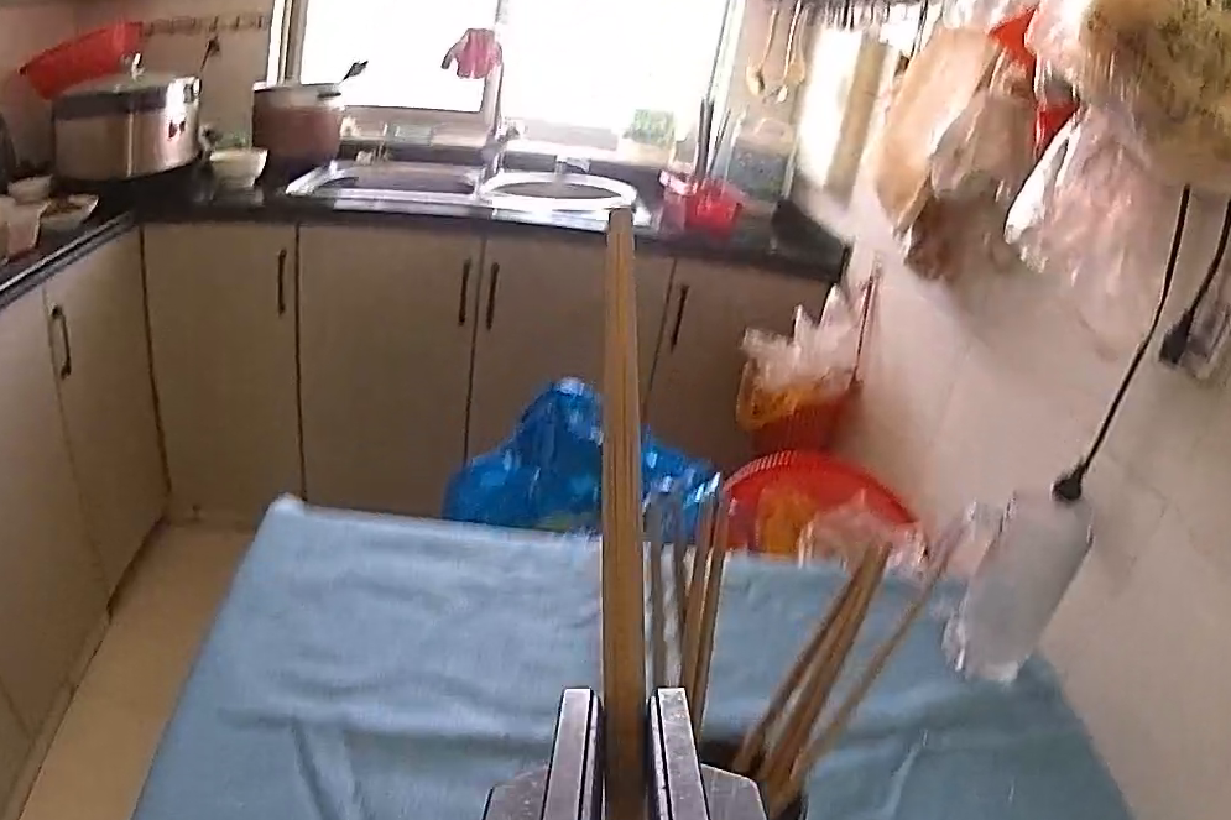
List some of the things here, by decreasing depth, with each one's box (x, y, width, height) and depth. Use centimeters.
stainless steel sink: [479, 172, 158, 39], 156.6 cm
stainless steel sink: [290, 160, 189, 44], 145.8 cm
white plastic bag: [742, 288, 120, 107], 126.4 cm
red plastic basket: [21, 21, 121, 79], 116.5 cm
silver rice cooker: [52, 59, 150, 124], 108.6 cm
red plastic basket: [726, 450, 191, 107], 106.5 cm
blue plastic bag: [444, 378, 276, 160], 99.6 cm
white plastic bag: [1007, 108, 173, 246], 62.8 cm

